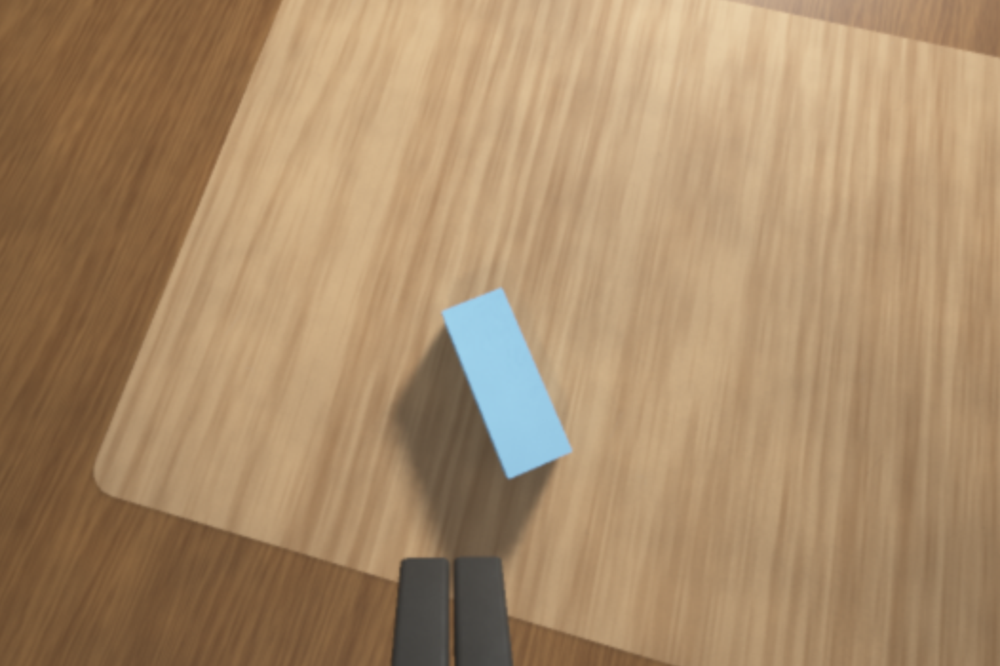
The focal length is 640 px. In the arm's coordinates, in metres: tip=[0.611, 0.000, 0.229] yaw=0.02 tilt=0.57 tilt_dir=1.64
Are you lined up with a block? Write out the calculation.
Block: at (504, 383)
Spot straight below the gripper: (462, 499)
Offset right in the picture ≈ 0.018 m
Offset up in the picture ≈ 0.045 m
Picture right, in the arm's axes = (cos(yaw), sin(yaw)) = (cos(0.02), sin(0.02)) = (1.000, 0.020)
Picture up, in the arm's axes = (-sin(yaw), cos(yaw)) = (-0.020, 1.000)
Move = offset right × picture right + offset up × picture up = 0.018 × (1.000, 0.020) + 0.045 × (-0.020, 1.000) = (0.017, 0.045) m
Goal = tip + move = (0.611, 0.000) + (0.017, 0.045) = (0.628, 0.045) m
Distance to move = √(0.017² + 0.045²) = 0.048 m
Lined up (within 0.02 m)? 0.048 ≥ 0.02, so no
